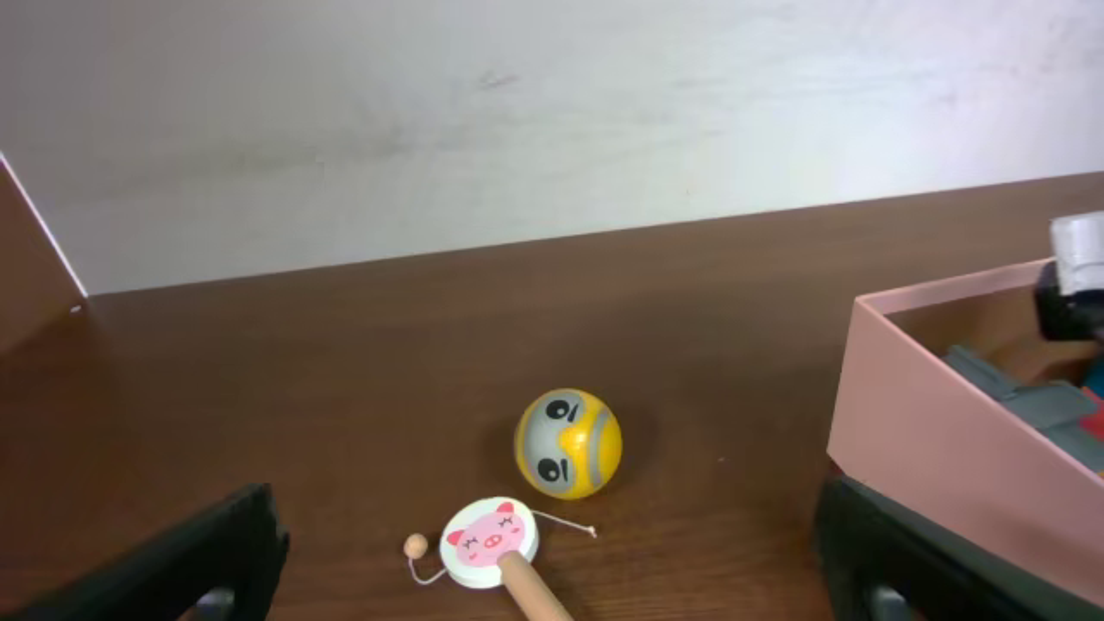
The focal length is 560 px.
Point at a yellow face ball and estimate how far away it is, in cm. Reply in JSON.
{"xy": [570, 430], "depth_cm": 28.1}
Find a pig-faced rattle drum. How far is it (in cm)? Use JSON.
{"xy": [489, 542], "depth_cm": 28.0}
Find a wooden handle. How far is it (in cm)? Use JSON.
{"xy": [526, 587], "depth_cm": 25.5}
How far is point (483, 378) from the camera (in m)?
0.42
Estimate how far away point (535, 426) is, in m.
0.29
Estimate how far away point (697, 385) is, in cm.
38.2
